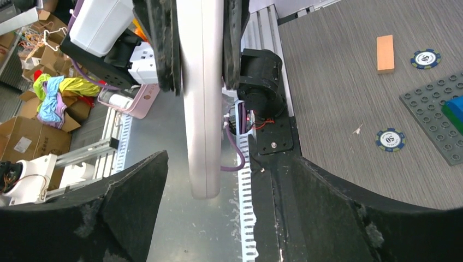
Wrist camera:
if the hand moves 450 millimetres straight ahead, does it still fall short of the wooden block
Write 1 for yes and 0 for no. 0
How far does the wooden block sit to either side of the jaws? 282 millimetres right
